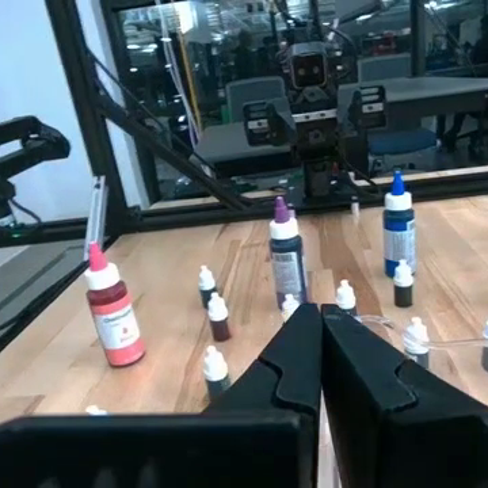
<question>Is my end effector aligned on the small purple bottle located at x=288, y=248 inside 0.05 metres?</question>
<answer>no</answer>
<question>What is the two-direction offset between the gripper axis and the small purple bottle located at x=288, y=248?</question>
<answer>left by 0.007 metres, down by 0.101 metres</answer>
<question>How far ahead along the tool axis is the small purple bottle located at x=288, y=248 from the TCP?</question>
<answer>0.318 metres</answer>
